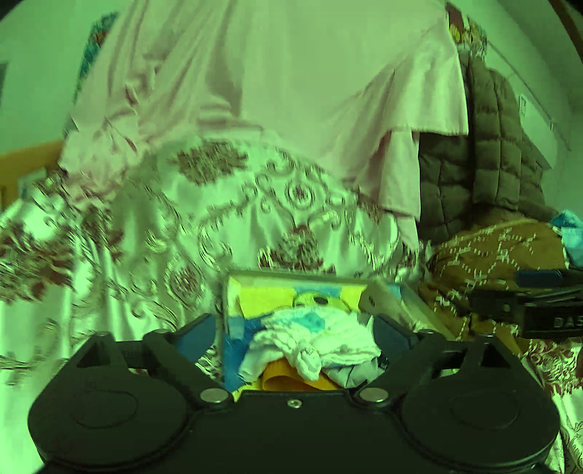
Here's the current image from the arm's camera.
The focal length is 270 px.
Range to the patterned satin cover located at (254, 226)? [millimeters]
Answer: Maybe 454mm.
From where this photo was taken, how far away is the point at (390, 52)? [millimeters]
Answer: It's about 799mm away.
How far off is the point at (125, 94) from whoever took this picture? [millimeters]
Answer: Its depth is about 638mm.
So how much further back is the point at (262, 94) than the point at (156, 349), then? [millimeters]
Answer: By about 661mm.
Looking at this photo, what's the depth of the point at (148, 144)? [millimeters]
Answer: Approximately 646mm.
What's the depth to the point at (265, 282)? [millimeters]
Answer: It's about 426mm away.
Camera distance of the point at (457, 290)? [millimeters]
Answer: Roughly 442mm from the viewpoint.
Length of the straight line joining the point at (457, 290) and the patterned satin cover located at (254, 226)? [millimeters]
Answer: About 390mm apart.
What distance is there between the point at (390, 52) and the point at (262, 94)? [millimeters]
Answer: About 552mm apart.
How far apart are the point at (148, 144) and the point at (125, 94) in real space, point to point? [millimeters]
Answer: ~240mm
